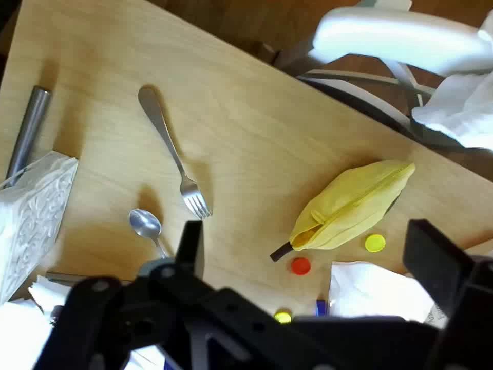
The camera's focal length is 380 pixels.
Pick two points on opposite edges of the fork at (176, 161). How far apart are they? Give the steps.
Real span ~ 21.2 cm
Edge pixels: (142, 87), (202, 218)
Span in the image = sqrt((202 - 142)**2 + (218 - 87)**2) = 144 px
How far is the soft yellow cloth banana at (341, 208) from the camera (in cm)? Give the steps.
Real span ~ 8.4 cm
Edge pixels: (323, 189), (362, 232)
Span in the image = sqrt((362 - 323)**2 + (232 - 189)**2) = 58 px
Depth = focal length * real span / span in the image = 380 * 8.4 / 58 = 55.0 cm
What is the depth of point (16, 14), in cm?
113.5
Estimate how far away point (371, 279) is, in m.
0.621
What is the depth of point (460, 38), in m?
0.387
